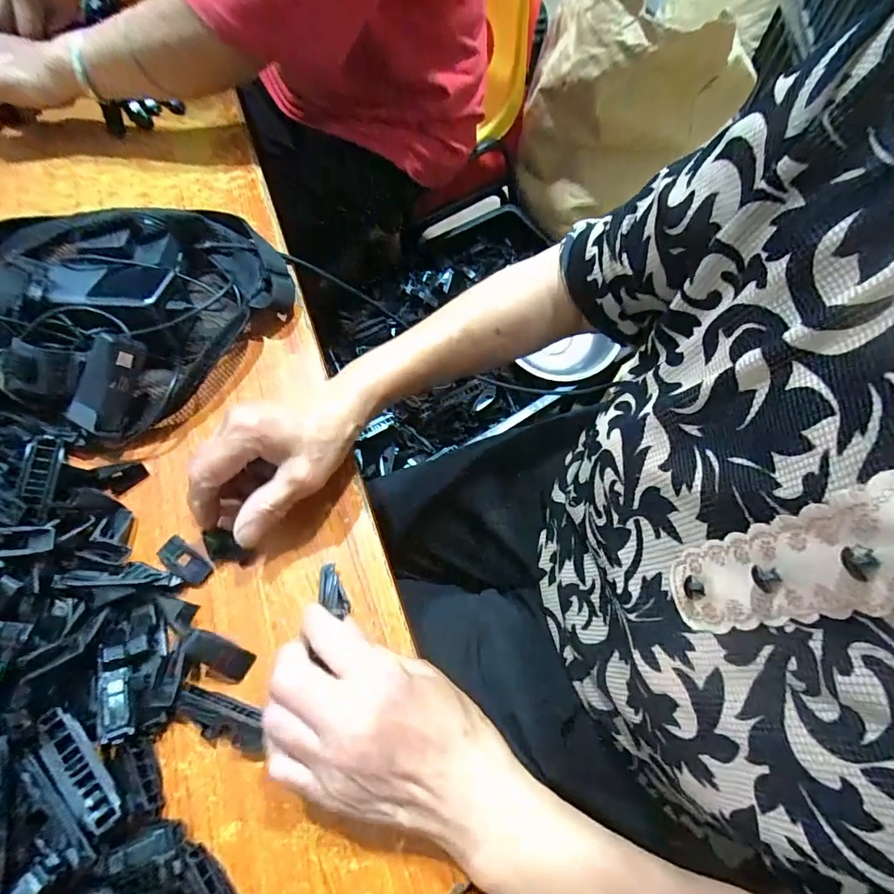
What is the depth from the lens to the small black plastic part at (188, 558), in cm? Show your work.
Edge pixels: (162, 545), (207, 580)
Physical size parallel to the image plane: about 4.1 cm
Size in the image = sqrt((207 - 162)^2 + (580 - 545)^2) = 57 px
Focal length: about 450 px
Distance from the camera = focal length * physical size / size in the image = 450 * 4.1 / 57 = 32.4 cm
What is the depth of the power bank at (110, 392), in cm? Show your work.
Edge pixels: (125, 335), (90, 434)
Physical size parallel to the image plane: about 8.0 cm
Size in the image = sqrt((125 - 90)^2 + (434 - 335)^2) = 105 px
Distance from the camera = focal length * physical size / size in the image = 450 * 8.0 / 105 = 34.3 cm
